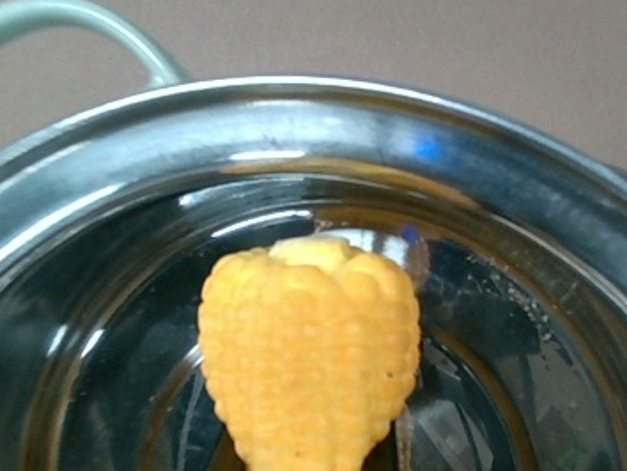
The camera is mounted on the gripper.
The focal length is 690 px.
depth of the corn located at (312, 360) (cm) ... 13.3
estimated depth of the pot located at (498, 130) (cm) ... 13.0
point (305, 138) depth (from camera) (cm) ... 14.2
point (417, 183) camera range (cm) ... 14.2
